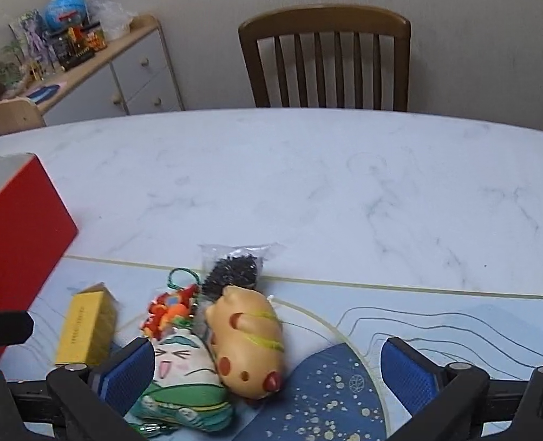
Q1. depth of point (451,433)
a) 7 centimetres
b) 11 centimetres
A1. a)

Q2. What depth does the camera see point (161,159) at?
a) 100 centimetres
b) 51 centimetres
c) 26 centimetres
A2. b)

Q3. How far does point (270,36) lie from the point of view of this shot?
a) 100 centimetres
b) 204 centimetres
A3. a)

